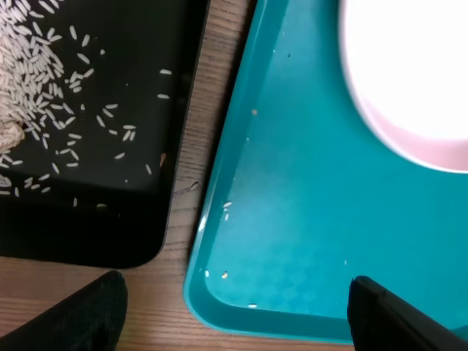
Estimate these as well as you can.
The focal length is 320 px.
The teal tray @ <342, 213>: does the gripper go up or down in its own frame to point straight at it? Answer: Down
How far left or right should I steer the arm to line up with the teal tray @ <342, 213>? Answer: Right 75 millimeters
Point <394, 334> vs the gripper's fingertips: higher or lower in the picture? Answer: Lower
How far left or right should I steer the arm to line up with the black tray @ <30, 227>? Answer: Left 123 millimeters
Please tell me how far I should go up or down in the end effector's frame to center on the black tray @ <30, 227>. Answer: Down 38 millimeters
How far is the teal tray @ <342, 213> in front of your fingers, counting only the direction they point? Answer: 121 millimeters
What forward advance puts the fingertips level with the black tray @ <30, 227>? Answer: 84 millimeters
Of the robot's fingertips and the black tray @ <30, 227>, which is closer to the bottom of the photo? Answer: The robot's fingertips
